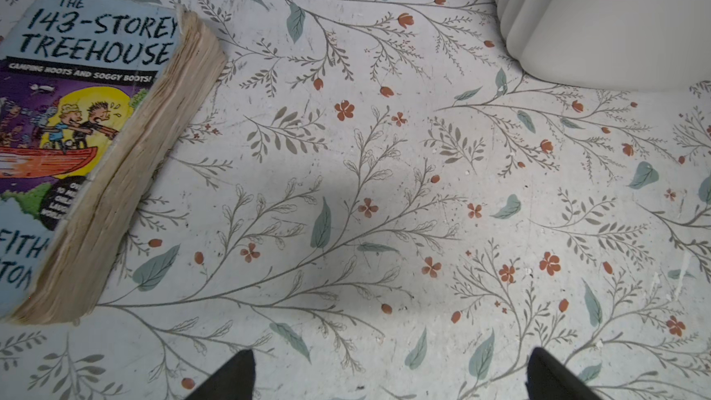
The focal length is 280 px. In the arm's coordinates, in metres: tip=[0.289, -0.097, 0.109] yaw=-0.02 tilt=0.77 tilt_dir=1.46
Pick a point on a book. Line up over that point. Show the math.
Book: pixel (109, 68)
Going straight down, the gripper lands at: (373, 333)
Offset right in the picture ≈ -0.181 m
Offset up in the picture ≈ 0.160 m
Picture right, in the arm's axes = (cos(yaw), sin(yaw)) = (cos(-0.02), sin(-0.02)) = (1.000, -0.020)
Picture up, in the arm's axes = (-sin(yaw), cos(yaw)) = (0.020, 1.000)
Move = offset right × picture right + offset up × picture up = -0.181 × (1.000, -0.020) + 0.160 × (0.020, 1.000) = (-0.178, 0.164) m
Target = tip + move = (0.289, -0.097) + (-0.178, 0.164) = (0.111, 0.067) m
Length of the move = √((-0.178)² + 0.164²) = 0.242 m
Lined up to begin with (within 0.02 m)? 0.242 ≥ 0.02, so no
